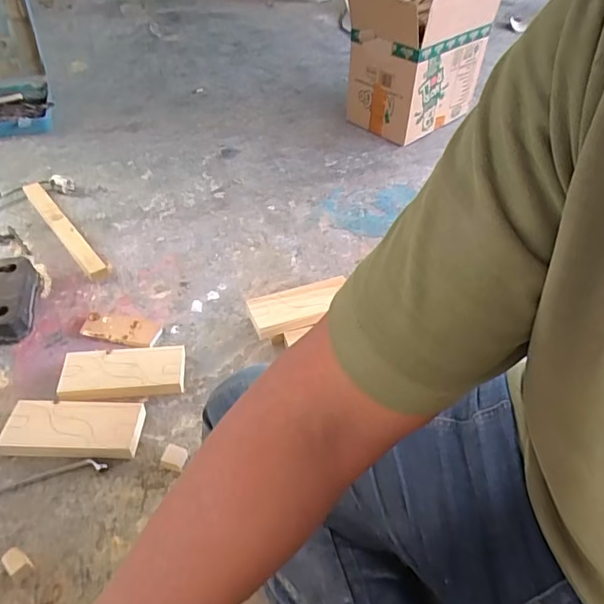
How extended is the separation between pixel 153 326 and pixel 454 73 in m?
0.866

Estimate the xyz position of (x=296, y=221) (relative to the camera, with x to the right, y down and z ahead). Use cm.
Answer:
(-1.1, -16.8, 104.2)

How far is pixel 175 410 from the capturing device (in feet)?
2.410

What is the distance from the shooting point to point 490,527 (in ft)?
1.312

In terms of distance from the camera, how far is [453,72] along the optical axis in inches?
44.20

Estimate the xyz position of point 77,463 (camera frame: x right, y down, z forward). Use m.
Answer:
(-0.301, 0.216, 0.668)

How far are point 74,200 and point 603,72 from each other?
1.139 m

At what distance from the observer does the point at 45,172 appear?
1.198 meters

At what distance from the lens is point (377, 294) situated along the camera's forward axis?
268 millimetres

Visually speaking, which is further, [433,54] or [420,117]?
[420,117]

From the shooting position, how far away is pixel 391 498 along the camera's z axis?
438mm

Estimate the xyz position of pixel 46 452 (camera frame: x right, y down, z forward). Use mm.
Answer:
(-342, 201, 668)

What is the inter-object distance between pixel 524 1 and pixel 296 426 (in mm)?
1971

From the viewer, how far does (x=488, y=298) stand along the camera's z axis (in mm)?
236

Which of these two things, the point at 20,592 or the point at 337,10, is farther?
the point at 337,10

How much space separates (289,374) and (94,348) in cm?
58.8

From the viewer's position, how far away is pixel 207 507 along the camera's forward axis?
0.985 ft

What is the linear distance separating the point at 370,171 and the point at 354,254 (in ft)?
0.945

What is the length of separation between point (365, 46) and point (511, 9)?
2.986 feet

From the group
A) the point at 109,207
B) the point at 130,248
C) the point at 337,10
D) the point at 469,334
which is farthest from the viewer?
the point at 337,10

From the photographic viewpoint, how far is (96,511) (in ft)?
2.059

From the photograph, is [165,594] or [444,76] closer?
[165,594]

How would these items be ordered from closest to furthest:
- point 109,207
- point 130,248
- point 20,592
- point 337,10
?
point 20,592 → point 130,248 → point 109,207 → point 337,10
